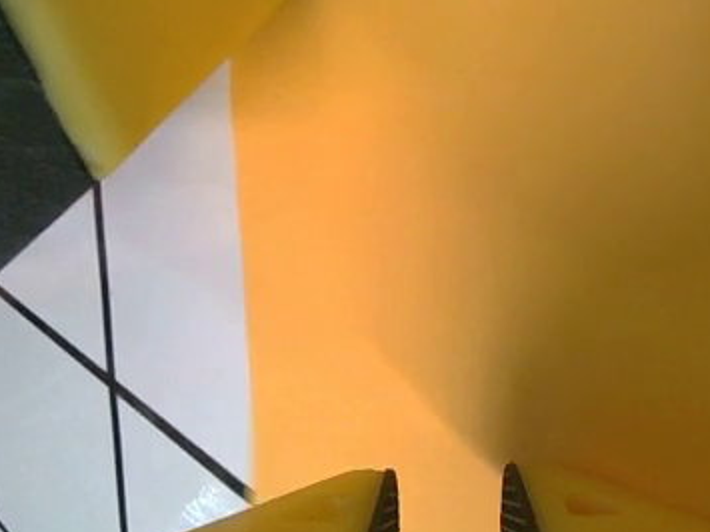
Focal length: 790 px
- Is it the point at (369, 73) or the point at (365, 447) that's closer to the camera? Reply in plain English.
- Of the point at (369, 73) and the point at (365, 447), the one in front from the camera's view is the point at (369, 73).
- What's the z-distance of the point at (621, 413) from the camera, in cm? Reply in plain English.
- The point at (621, 413) appears at a camera distance of 8.8 cm.
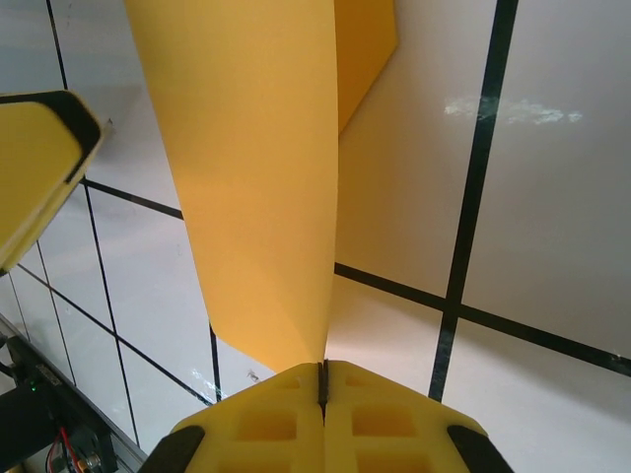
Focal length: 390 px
- Is it the point at (61, 73) or the point at (623, 256) that's closer to the camera? Reply in plain English.
- Of the point at (61, 73) and the point at (623, 256), the one in front from the camera's view is the point at (623, 256).
- What's the z-distance of the point at (584, 190) from the camera, in cm? Reply in plain English.
- The point at (584, 190) appears at a camera distance of 7.6 cm.
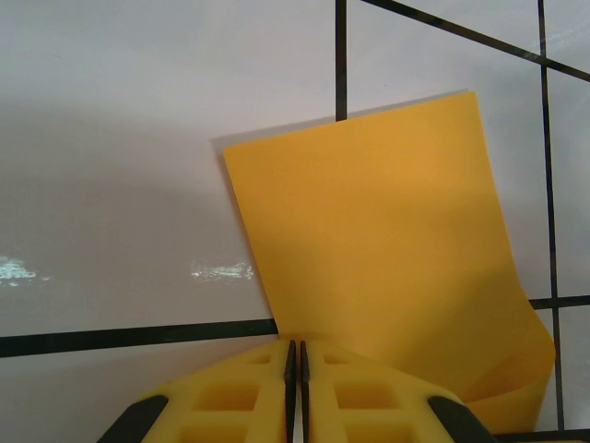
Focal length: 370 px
- Is it the point at (559, 80) or the point at (185, 239) that's closer to the camera? Reply in plain English.
- Of the point at (559, 80) and the point at (185, 239), the one in front from the camera's view is the point at (185, 239).
- What's the z-distance of the point at (184, 256) from the camera, in cm? Reply in plain English.
- The point at (184, 256) appears at a camera distance of 8.7 cm.
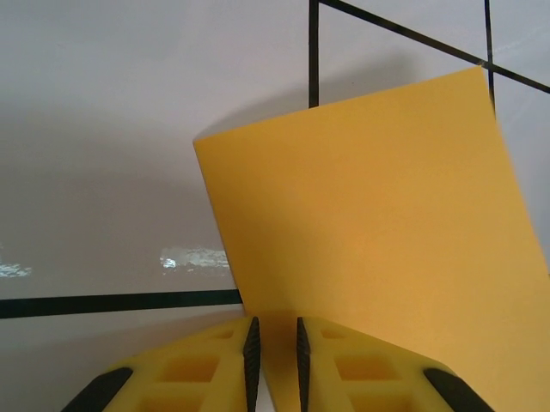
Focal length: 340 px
- Is it the point at (401, 348) or the point at (205, 262) that's closer to the camera? Reply in plain English.
- Of the point at (401, 348) and the point at (205, 262), the one in front from the camera's view is the point at (401, 348).
- What's the z-distance of the point at (91, 71) from the camera, in cm? Reply in plain English.
- The point at (91, 71) appears at a camera distance of 8.3 cm.
